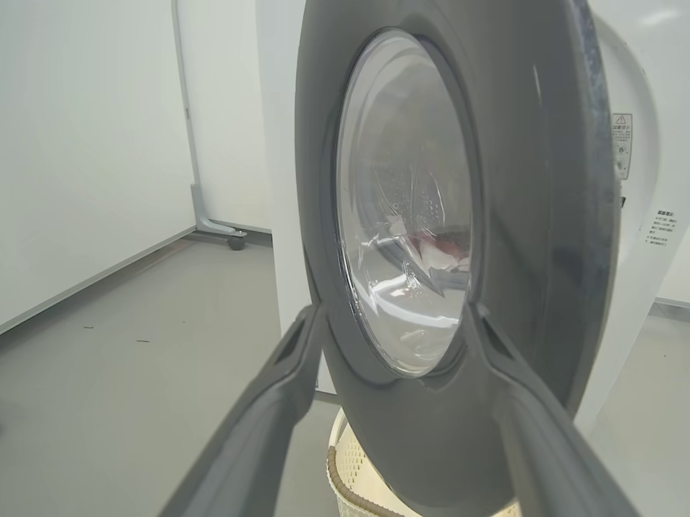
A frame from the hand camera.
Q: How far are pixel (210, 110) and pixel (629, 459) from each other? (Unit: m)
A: Around 1.269 m.
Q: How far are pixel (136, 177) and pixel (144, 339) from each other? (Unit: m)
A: Around 0.434 m.
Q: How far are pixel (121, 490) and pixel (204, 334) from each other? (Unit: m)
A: Around 0.352 m.
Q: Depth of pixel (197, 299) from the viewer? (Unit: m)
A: Around 0.970 m.
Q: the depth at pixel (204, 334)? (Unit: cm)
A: Somewhere near 83.7 cm.
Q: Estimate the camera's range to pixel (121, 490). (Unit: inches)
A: Pixel (121, 490) sits about 20.4 in away.
